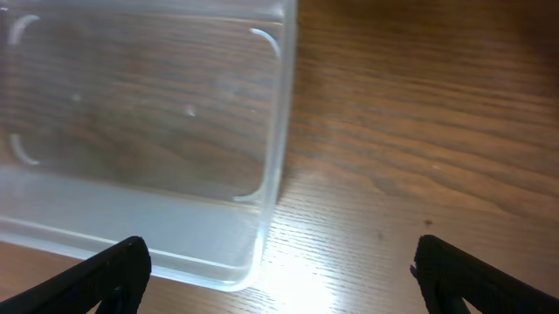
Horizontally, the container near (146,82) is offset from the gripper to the left.
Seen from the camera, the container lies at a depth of 255 mm.
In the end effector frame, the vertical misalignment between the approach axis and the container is 26 mm up.
